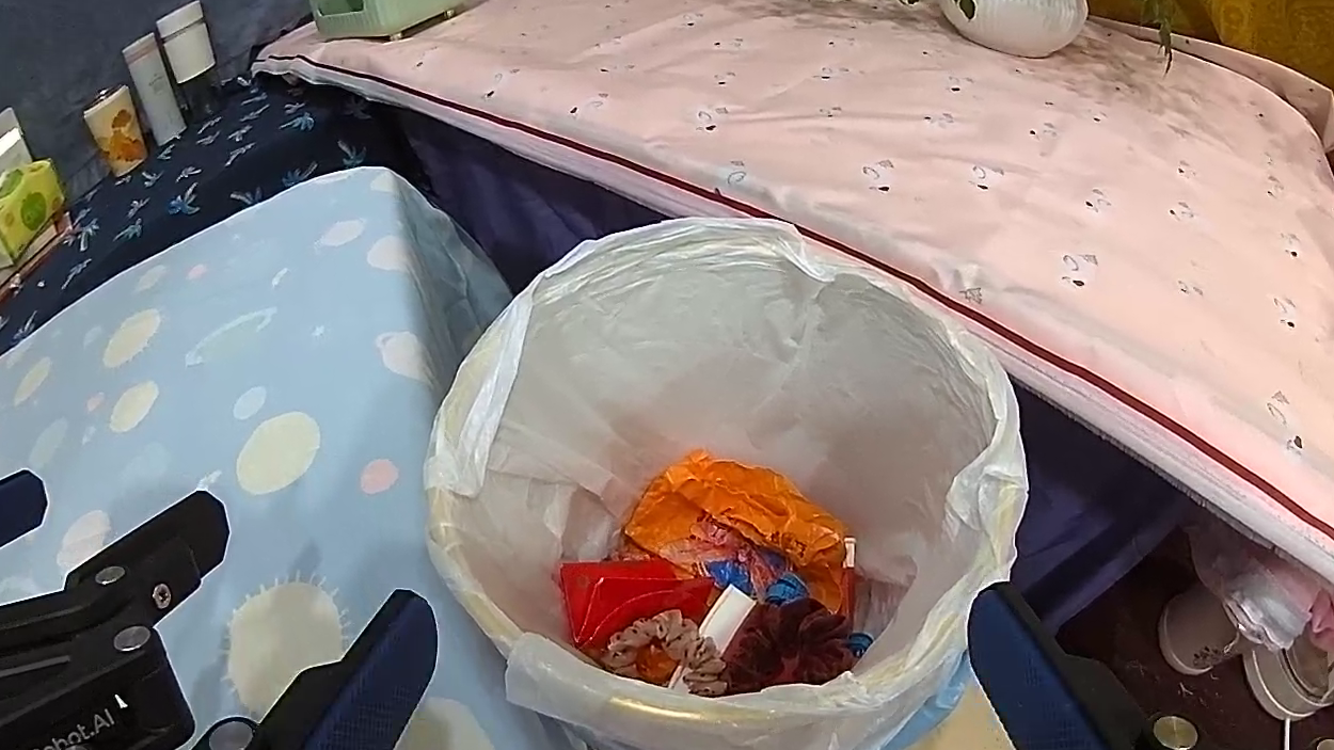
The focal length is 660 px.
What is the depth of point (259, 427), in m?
0.29
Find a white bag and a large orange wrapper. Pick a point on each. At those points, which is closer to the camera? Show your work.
White bag: pixel (732, 338), depth ≈ 37.8 cm
Large orange wrapper: pixel (756, 503), depth ≈ 42.1 cm
Compare the depths: 37.8 < 42.1
Closer to the camera: white bag
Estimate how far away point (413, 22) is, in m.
0.62
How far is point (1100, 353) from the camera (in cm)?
25.7
